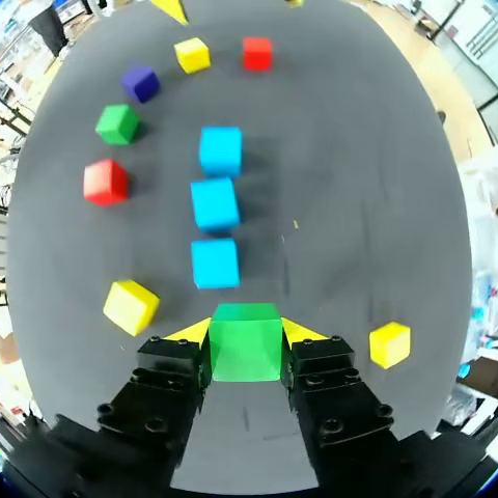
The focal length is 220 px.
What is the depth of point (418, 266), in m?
0.192
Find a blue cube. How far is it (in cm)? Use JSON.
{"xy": [213, 256], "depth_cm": 15.0}
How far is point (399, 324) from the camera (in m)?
0.185
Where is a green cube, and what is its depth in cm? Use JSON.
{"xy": [243, 331], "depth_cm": 8.3}
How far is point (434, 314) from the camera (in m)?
0.190
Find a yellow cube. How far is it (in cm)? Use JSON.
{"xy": [130, 306], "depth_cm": 14.0}
